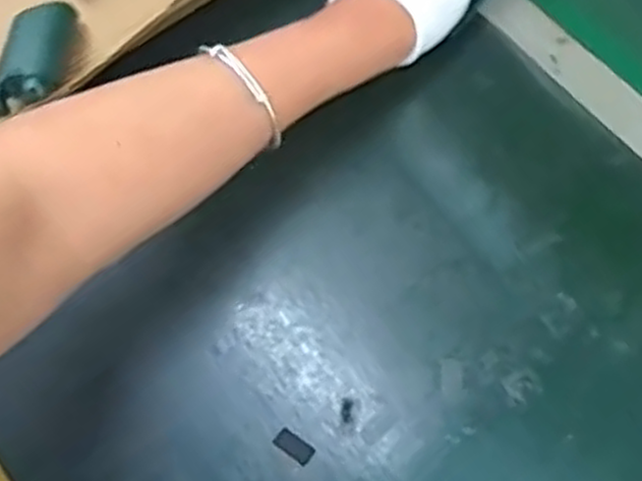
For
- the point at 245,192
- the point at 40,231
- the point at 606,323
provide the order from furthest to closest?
the point at 245,192, the point at 606,323, the point at 40,231

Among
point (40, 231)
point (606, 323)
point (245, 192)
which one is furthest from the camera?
point (245, 192)

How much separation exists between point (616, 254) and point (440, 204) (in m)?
0.106

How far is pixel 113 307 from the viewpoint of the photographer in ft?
1.572

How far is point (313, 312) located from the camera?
0.451m

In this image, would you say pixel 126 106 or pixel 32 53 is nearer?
pixel 126 106

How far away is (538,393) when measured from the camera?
1.345ft

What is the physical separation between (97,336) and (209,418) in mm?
88

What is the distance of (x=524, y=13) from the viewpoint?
515 mm

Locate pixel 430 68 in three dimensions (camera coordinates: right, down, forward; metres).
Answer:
(0.073, -0.113, 0.512)

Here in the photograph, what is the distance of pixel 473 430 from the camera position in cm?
41.0

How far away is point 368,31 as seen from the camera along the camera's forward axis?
45.8 centimetres

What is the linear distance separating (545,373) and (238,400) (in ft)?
0.551

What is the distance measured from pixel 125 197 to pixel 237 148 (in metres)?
0.068

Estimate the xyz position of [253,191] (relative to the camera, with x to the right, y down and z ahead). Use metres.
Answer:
(-0.039, -0.030, 0.495)

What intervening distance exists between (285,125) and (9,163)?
153 mm

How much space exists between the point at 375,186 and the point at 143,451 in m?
0.198

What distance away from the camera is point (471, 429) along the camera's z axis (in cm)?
41.0

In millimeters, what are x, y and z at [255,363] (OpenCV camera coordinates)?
(-35, 68, 443)

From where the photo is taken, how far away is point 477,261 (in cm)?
44.5

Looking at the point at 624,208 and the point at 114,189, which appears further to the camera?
the point at 624,208

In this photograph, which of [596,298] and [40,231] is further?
[596,298]

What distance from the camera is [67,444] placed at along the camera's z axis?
17.23 inches
